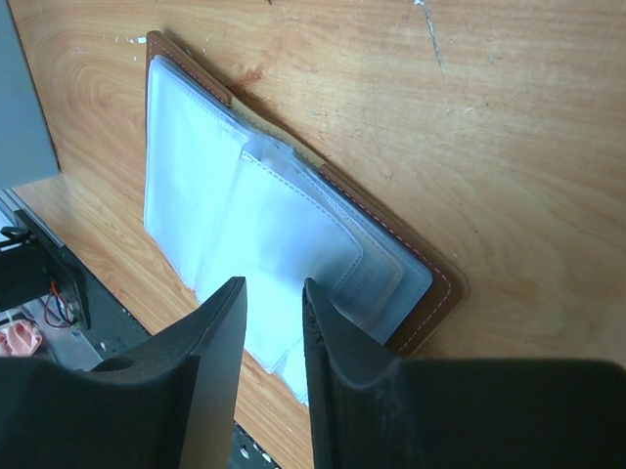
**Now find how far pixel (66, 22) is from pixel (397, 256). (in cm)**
24.6

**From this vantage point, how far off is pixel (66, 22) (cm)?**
23.8

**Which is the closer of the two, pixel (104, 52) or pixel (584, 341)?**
pixel (584, 341)

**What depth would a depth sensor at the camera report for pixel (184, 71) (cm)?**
16.1

